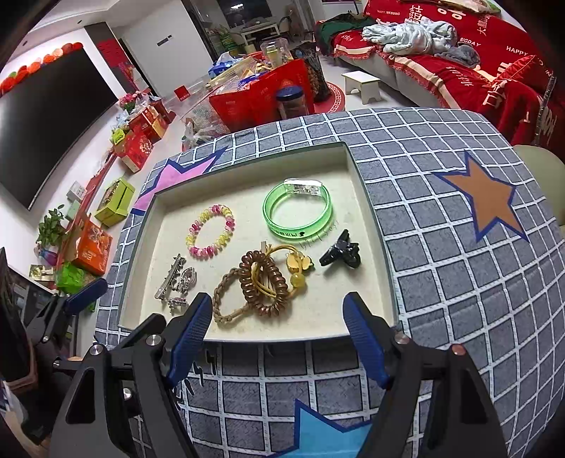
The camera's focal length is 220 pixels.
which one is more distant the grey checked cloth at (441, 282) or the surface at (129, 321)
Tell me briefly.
Probably the surface at (129, 321).
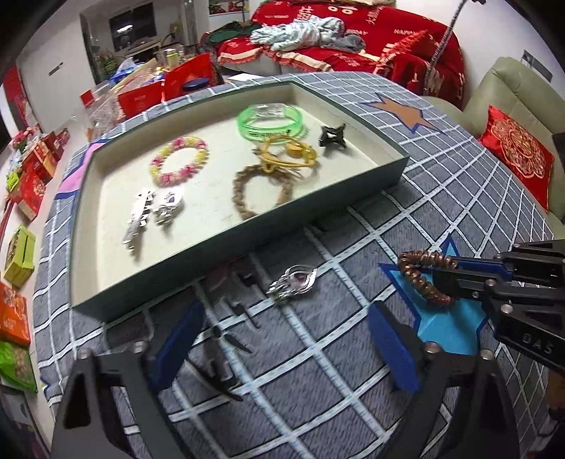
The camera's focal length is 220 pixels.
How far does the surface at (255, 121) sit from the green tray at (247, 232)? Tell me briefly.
Just about 17.8 centimetres.
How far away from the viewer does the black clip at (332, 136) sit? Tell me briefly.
I'd say 20.0 centimetres.
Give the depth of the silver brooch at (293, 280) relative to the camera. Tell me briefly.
Roughly 13.6 centimetres.
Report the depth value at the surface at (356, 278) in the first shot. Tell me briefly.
Approximately 18.4 centimetres.
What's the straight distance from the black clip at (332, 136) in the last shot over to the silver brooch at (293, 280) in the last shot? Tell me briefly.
approx 15.2 centimetres
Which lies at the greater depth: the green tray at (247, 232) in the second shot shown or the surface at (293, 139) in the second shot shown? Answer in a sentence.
The surface at (293, 139) in the second shot shown is more distant.
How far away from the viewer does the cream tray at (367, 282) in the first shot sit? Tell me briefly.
Close to 17.9 centimetres.
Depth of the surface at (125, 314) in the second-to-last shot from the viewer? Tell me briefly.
21.1 centimetres from the camera.
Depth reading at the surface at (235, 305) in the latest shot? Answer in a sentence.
The camera is 12.8 centimetres from the surface at (235, 305) in the latest shot.
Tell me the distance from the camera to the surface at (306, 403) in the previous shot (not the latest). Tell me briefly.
Its depth is about 14.3 centimetres.
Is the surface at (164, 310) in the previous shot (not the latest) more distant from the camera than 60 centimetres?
nope
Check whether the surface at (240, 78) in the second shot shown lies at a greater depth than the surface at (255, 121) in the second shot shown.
yep
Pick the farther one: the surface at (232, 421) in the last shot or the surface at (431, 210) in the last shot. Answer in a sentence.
The surface at (431, 210) in the last shot lies farther out.
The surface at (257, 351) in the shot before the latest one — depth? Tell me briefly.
It's 17.8 centimetres away.
